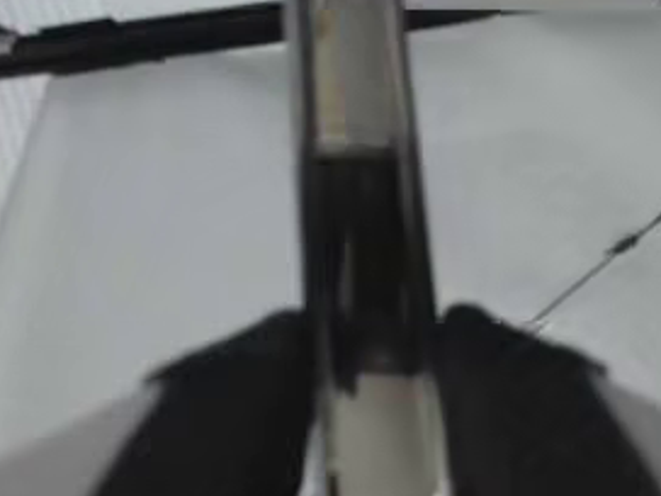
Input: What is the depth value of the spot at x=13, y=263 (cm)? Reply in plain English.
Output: Looking through the camera, the spot at x=13, y=263 is about 82.2cm away.
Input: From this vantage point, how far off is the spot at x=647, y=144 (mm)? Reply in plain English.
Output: The estimated depth of the spot at x=647, y=144 from the camera is 780mm.
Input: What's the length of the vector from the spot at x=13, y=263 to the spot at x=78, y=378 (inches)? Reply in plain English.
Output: The spot at x=13, y=263 and the spot at x=78, y=378 are 4.2in apart.
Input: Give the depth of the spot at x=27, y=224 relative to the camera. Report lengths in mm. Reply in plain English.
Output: Seen from the camera, the spot at x=27, y=224 lies at a depth of 845mm.
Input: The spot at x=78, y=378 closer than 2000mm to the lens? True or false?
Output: True.
